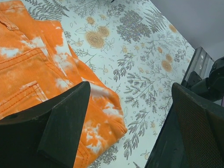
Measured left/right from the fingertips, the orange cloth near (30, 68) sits 13.4 centimetres left.
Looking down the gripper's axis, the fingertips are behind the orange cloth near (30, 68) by 5.9 centimetres.
